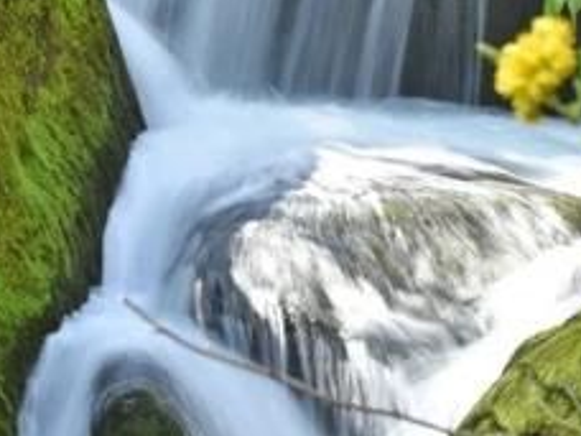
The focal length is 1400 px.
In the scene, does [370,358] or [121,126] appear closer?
[370,358]

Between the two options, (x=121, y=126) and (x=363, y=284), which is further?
(x=121, y=126)

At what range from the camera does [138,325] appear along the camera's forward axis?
4.73 metres

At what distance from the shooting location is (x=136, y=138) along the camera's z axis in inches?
243

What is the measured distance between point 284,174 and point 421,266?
1.02 meters

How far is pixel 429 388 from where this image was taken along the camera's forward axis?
4.71 meters

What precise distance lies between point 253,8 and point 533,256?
3.11 metres

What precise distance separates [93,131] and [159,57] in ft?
6.72

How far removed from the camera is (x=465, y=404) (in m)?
4.57

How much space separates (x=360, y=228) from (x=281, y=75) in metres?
2.55

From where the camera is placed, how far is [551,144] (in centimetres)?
666

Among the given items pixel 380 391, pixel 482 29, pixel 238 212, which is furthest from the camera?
pixel 482 29

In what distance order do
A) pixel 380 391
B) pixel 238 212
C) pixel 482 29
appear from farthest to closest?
pixel 482 29
pixel 238 212
pixel 380 391

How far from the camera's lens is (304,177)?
5933 millimetres

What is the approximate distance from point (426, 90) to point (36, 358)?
151 inches

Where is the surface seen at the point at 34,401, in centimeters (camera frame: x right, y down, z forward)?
(-76, 55, 429)

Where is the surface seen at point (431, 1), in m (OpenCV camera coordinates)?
(0.78, -1.20, 7.69)

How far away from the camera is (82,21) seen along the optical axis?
564 centimetres

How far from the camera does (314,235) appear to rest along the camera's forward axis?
5.26m

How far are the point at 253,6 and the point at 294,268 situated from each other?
3.13 meters

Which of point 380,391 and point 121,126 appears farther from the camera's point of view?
point 121,126

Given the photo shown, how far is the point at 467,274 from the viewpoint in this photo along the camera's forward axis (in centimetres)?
514

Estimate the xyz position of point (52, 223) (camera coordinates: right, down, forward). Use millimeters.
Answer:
(-792, 14, 4737)
